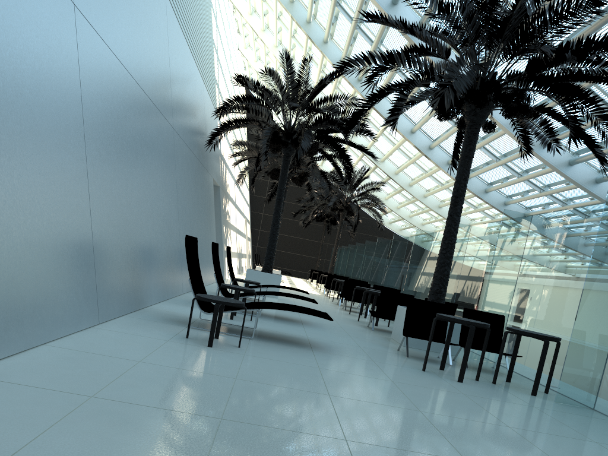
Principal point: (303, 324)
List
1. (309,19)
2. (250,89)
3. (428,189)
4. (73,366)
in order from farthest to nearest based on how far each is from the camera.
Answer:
(428,189), (309,19), (250,89), (73,366)

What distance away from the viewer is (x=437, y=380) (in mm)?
6267

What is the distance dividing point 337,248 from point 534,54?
66.4 ft

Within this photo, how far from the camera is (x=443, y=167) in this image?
20682 mm

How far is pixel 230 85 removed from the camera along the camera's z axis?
970 inches

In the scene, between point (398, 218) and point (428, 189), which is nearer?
point (428, 189)

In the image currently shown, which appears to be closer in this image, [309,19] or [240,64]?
[309,19]

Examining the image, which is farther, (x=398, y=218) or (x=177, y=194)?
(x=398, y=218)

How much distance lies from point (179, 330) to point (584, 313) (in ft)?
16.0

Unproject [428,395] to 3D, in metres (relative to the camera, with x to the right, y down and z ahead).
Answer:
(1.29, 0.73, 5.33)

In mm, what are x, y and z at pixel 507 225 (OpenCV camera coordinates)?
(3494, -1691, 8893)

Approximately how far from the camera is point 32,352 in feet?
13.1

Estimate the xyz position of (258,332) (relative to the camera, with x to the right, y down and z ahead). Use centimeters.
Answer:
(-65, 12, 735)

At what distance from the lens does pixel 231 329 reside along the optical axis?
23.6ft

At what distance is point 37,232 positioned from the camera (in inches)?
168

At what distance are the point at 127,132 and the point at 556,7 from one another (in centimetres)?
702

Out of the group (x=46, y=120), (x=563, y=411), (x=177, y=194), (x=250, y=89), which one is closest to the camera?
(x=46, y=120)

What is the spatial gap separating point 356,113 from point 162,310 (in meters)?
5.44

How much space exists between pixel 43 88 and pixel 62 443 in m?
3.46

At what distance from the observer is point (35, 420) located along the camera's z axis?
271cm

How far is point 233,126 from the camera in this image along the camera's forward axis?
46.4ft

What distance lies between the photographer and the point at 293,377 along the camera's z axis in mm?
4903

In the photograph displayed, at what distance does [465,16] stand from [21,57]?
6.34m
